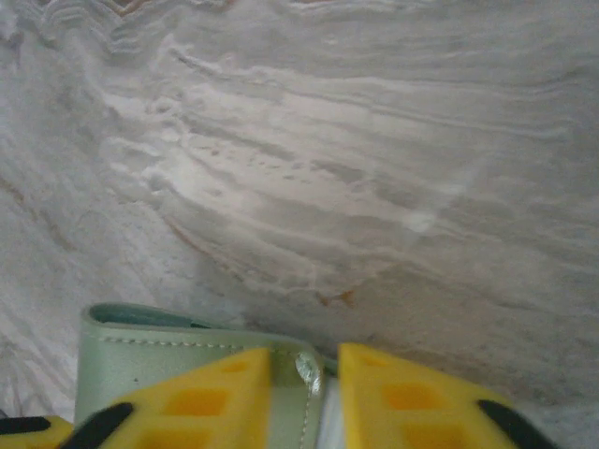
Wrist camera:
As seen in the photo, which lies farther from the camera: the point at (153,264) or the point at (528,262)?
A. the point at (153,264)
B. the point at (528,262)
A
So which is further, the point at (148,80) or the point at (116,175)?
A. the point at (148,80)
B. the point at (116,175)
B
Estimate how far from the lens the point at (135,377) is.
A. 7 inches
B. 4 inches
B
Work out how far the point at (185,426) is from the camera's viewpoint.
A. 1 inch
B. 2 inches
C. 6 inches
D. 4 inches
B
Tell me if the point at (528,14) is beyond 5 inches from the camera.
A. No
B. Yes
A
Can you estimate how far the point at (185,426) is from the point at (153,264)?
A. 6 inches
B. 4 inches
B
